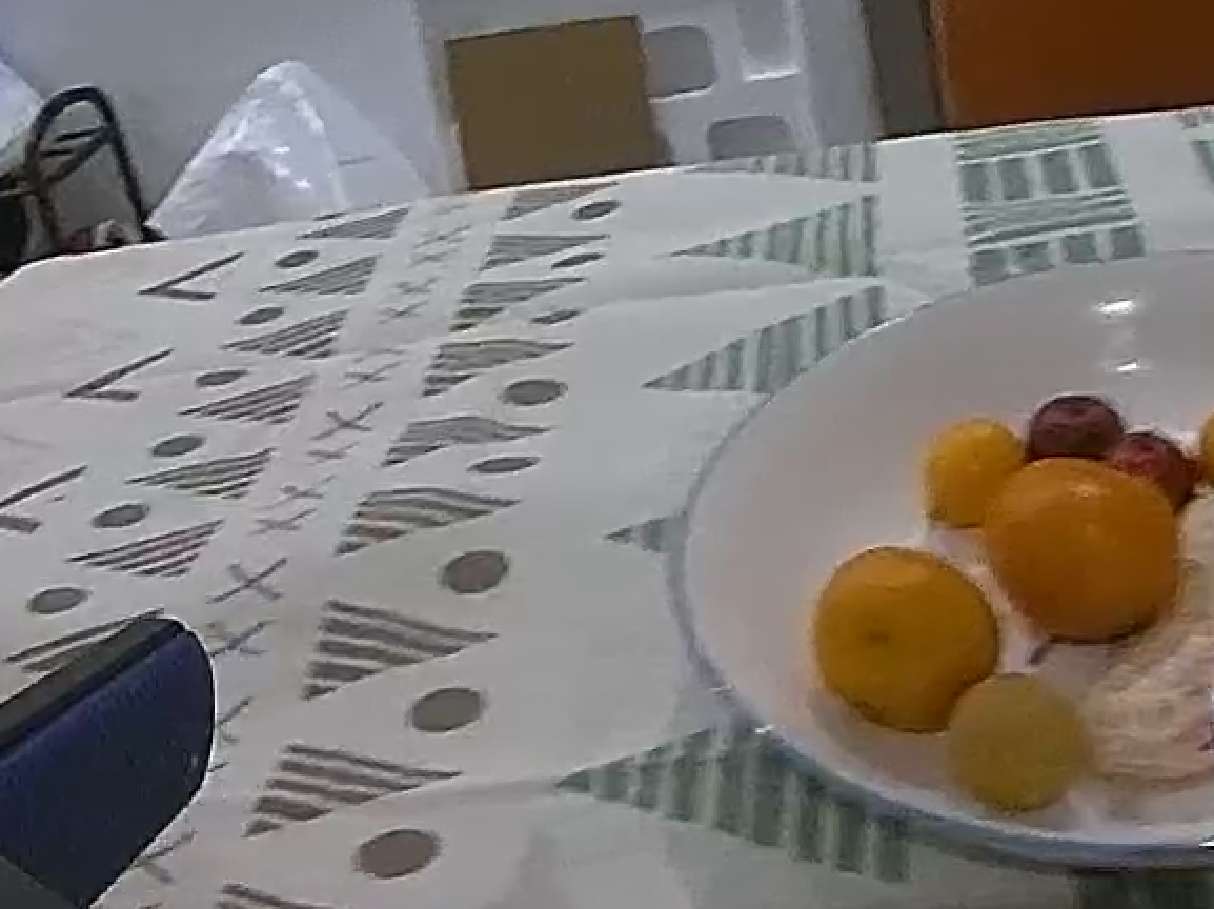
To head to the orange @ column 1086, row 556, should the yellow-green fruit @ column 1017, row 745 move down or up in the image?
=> up
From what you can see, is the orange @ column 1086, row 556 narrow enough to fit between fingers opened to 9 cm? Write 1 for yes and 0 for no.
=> 1
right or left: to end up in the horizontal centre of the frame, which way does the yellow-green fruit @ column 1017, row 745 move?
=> left
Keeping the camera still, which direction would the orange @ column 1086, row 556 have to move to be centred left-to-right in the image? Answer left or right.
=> left
